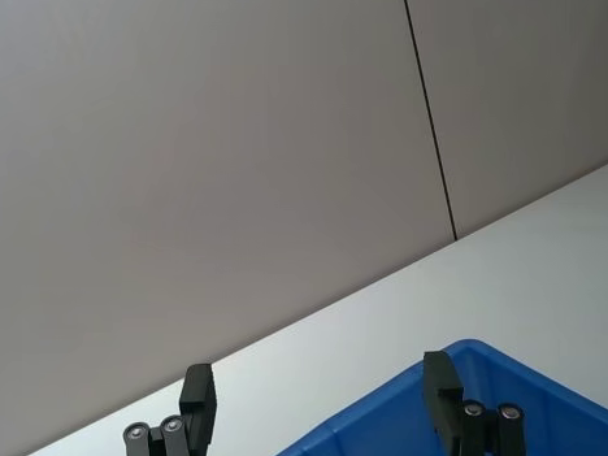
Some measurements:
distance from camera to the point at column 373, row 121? Approx. 60.0 cm.
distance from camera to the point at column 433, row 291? Approx. 58.7 cm.
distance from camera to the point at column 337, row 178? Approx. 59.8 cm.
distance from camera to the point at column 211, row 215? Approx. 54.7 cm.
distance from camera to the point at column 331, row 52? Approx. 56.1 cm.
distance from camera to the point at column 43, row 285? Approx. 49.4 cm.
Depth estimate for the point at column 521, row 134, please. Approx. 69.3 cm.
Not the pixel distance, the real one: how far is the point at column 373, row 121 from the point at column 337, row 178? Approx. 8.0 cm.
